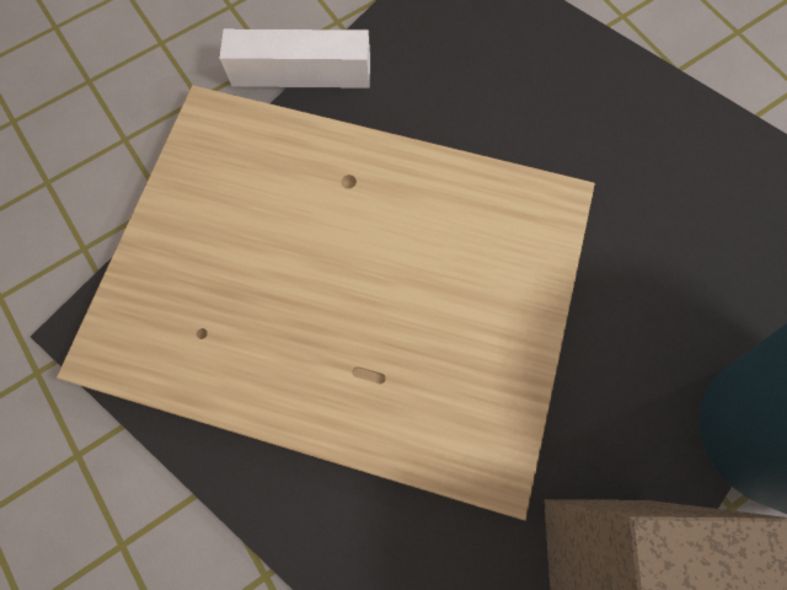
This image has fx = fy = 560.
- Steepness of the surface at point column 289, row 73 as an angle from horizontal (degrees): 90
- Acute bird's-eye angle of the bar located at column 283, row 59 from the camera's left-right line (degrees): 1
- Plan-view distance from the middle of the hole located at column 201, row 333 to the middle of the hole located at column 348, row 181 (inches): 3.7
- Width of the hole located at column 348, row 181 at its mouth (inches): 0.3
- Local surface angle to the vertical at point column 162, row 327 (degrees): 90
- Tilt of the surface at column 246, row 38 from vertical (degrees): 90
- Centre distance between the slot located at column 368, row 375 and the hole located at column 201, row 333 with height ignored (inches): 2.9
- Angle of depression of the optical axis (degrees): 73
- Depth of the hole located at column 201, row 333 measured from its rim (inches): 0.2
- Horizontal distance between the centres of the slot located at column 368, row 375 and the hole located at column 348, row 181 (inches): 3.5
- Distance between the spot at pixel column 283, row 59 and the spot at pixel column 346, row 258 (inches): 4.0
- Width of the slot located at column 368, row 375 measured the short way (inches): 0.2
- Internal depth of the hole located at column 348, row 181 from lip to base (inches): 0.2
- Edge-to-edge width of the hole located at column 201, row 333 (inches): 0.2
